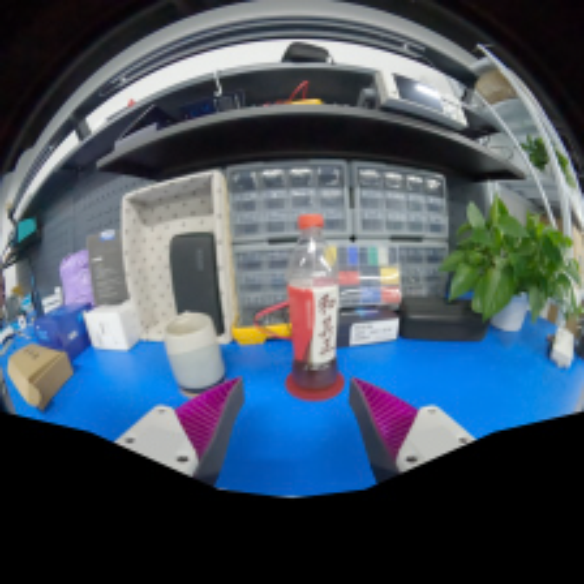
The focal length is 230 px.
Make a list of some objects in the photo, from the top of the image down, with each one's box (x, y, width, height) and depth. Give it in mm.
1. clear plastic drawer cabinet: [227, 159, 125, 83]; 476 mm
2. clear plastic drawer cabinet: [349, 162, 99, 78]; 477 mm
3. white box: [120, 169, 117, 175]; 459 mm
4. plastic bottle: [287, 214, 57, 185]; 250 mm
5. black rectangular case: [169, 232, 55, 104]; 410 mm
6. black rectangular case: [399, 297, 89, 45]; 375 mm
7. white box: [83, 302, 58, 47]; 385 mm
8. white ceramic cup: [164, 313, 60, 78]; 262 mm

